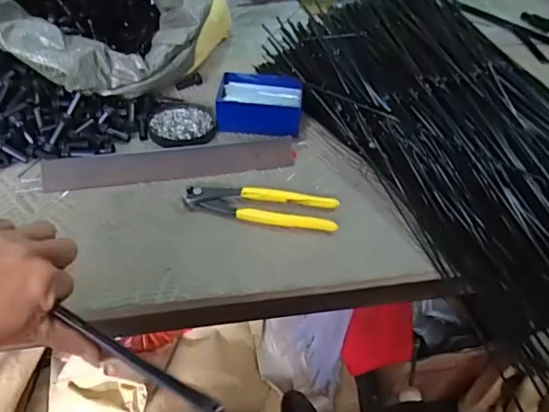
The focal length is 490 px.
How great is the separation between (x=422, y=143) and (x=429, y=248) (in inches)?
5.38

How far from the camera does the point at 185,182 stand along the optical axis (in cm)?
55.6

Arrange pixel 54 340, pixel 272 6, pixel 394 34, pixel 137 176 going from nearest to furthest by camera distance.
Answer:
pixel 54 340, pixel 137 176, pixel 394 34, pixel 272 6

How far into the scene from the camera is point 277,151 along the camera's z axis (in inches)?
23.45

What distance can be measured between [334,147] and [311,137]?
0.114ft

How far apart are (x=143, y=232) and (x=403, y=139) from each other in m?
0.313

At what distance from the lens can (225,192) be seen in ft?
1.789

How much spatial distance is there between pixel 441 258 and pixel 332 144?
217 millimetres

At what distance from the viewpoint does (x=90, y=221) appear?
50.3cm

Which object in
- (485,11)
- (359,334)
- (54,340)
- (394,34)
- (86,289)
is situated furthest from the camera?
(485,11)

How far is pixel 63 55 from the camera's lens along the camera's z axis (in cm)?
58.7

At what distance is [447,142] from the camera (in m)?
0.551

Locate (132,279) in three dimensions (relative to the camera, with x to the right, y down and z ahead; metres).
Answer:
(-0.133, 0.069, 0.450)

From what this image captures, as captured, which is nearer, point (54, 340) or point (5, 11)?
point (54, 340)

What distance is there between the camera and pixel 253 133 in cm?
63.6

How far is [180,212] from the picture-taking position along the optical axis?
1.704 ft

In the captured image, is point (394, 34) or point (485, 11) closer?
point (394, 34)

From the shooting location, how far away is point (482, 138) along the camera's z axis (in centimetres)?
52.9

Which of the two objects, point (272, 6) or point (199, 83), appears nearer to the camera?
point (199, 83)

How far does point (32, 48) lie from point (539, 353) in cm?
97.4

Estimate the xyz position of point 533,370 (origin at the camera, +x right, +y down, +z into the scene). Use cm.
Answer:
(50.2, 31.9, 94.7)

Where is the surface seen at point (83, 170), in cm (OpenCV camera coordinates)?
(-21.9, -4.1, 55.4)
